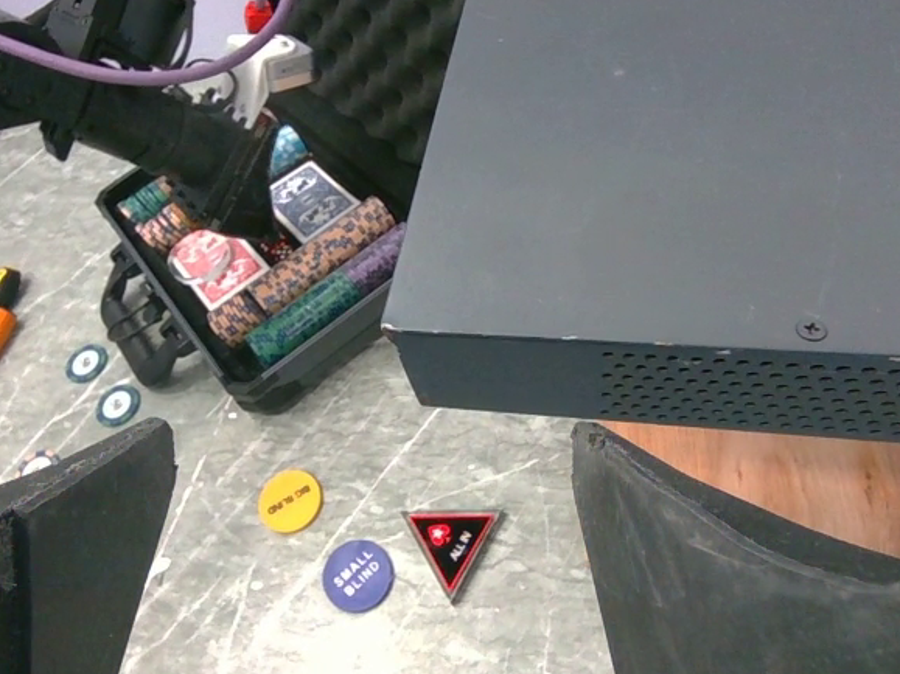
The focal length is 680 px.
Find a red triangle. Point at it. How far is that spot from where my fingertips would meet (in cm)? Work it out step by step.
Where the fingertips would meet: pixel (368, 434), depth ~ 14.9 cm
Red triangle: pixel (453, 531), depth ~ 45.3 cm
Ahead = object depth - fingertip depth = 45.3 - 14.9 = 30.4 cm
Right of the fingertips ~ 4.5 cm
Down from the fingertips ~ 10.4 cm
Distance = sqrt(ahead**2 + right**2 + down**2) = sqrt(30.4**2 + 4.5**2 + 10.4**2) = 32.4 cm
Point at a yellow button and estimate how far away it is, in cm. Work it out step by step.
Pixel: (293, 493)
Opposite edges: (275, 530), (304, 472)
Span in the image = sqrt((304 - 275)**2 + (530 - 472)**2) = 65 px
Actual span ~ 4.7 cm
Depth = focal length * actual span / span in the image = 680 * 4.7 / 65 = 49.2 cm
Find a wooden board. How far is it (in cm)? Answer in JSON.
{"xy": [888, 496], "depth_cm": 39.7}
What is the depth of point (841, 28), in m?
0.19
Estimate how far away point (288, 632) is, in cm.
44.8
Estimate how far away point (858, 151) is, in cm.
16.9
